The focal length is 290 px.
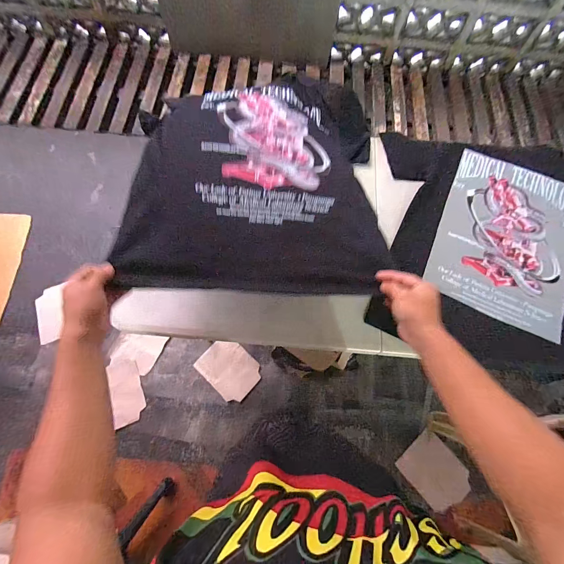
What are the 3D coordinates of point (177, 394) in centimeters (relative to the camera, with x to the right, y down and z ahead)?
(-45.5, 49.2, 128.2)

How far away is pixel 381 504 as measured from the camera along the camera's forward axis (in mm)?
305

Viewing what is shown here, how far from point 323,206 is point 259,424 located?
1.02 m

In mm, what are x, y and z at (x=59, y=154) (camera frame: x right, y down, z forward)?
(-1329, -763, 1755)

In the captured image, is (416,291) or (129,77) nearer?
(416,291)

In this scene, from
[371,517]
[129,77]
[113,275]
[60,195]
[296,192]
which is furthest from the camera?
[129,77]

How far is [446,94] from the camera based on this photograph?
1.98m

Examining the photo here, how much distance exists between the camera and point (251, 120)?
65.0 centimetres

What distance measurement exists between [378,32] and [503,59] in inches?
33.60

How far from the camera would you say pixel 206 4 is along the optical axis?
6.089ft

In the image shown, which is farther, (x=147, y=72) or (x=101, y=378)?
(x=147, y=72)

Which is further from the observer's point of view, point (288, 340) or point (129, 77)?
point (129, 77)

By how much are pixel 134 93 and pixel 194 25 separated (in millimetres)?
601

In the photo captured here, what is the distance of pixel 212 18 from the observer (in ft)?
6.25

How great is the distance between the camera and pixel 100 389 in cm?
41.8

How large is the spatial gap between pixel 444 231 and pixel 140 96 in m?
2.06

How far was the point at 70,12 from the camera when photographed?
6.316ft

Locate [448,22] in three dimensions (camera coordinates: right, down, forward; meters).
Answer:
(1.011, -1.577, 1.781)

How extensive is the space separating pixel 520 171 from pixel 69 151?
2.21 meters

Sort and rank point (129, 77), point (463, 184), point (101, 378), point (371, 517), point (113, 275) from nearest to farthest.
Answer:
1. point (371, 517)
2. point (101, 378)
3. point (113, 275)
4. point (463, 184)
5. point (129, 77)

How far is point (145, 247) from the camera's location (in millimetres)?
515

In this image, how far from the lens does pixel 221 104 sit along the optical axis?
0.68 meters

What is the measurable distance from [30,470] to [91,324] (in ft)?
0.58
